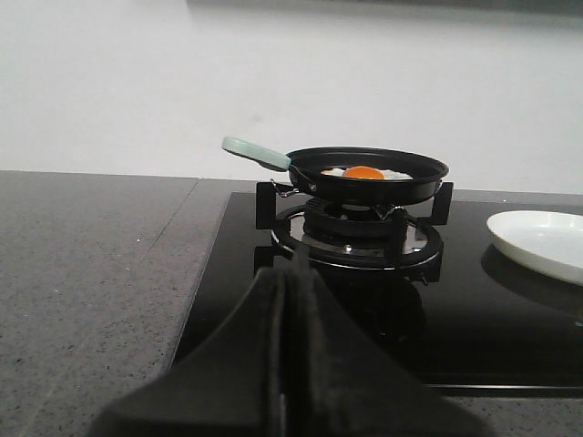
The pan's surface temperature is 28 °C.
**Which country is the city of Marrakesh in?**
Morocco

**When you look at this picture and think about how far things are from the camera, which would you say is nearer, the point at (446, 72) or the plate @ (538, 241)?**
the plate @ (538, 241)

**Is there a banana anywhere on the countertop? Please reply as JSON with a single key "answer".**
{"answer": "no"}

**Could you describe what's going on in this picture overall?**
A dark pan with a pale green handle sits on a black stove set into a speckled countertop, with something orange and white inside the pan. A white dish rests off to the right, and a plain pale wall is behind everything. The dark, blurry shape of what is probably the gripper rises from the bottom of the view.

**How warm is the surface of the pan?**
The pan's surface is at 28 °C.

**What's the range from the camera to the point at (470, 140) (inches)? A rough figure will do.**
approximately 29 in

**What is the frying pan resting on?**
The pan is resting on a burner of the black stove.

